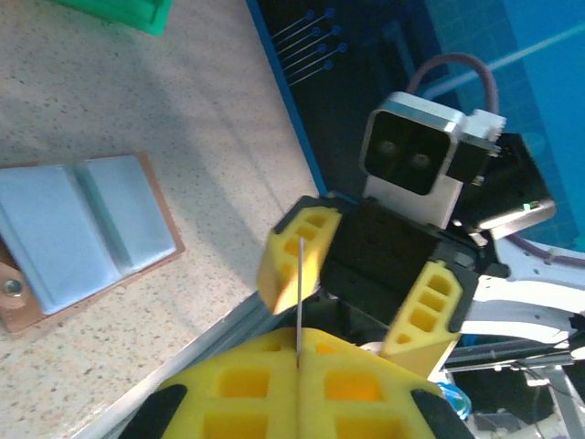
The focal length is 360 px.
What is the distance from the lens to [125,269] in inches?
11.06

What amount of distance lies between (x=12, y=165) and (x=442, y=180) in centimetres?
27.7

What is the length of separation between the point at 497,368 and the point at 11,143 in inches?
32.24

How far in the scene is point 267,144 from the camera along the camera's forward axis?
23.13 inches

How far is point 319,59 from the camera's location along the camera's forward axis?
0.741 meters

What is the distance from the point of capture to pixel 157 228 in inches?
12.67

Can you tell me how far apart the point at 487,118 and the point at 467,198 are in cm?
8.5

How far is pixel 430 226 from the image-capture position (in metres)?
0.208

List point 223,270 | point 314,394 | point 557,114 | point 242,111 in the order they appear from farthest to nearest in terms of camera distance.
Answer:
point 557,114 → point 242,111 → point 223,270 → point 314,394

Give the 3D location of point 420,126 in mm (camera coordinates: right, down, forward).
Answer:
(61, -44, 171)

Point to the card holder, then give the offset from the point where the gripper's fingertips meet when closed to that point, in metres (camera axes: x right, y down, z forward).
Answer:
(82, 229), offset (-0.154, -0.027, 0.165)

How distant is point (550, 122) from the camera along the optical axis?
1.998 ft

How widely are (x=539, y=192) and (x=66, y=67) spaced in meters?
0.377

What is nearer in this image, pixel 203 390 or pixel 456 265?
pixel 203 390

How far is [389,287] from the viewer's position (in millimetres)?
216

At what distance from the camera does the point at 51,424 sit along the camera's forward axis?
217 millimetres

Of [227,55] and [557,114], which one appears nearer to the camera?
[227,55]

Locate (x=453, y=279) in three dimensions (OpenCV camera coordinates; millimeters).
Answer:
(79, 29, 172)
